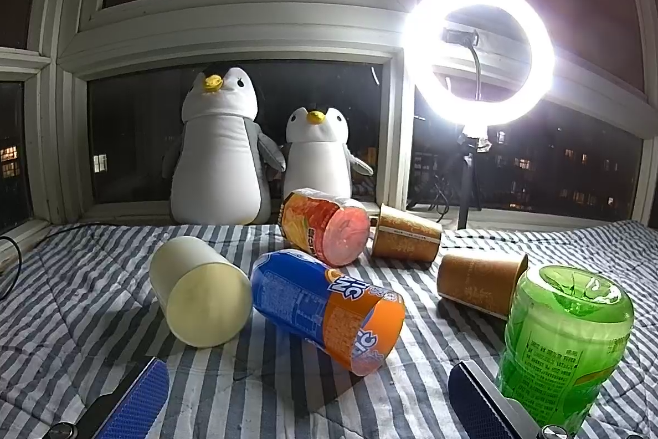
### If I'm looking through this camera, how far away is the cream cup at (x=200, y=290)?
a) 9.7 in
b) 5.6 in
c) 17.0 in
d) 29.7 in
a

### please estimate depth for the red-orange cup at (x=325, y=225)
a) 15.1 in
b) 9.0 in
a

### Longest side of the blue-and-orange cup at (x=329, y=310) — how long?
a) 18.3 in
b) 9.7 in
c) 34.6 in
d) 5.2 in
d

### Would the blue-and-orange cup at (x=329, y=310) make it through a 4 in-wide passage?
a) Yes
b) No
a

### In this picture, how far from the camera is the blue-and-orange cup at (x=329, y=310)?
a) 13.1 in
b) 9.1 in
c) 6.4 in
b

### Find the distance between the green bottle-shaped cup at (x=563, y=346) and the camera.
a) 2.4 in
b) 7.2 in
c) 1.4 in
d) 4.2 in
d

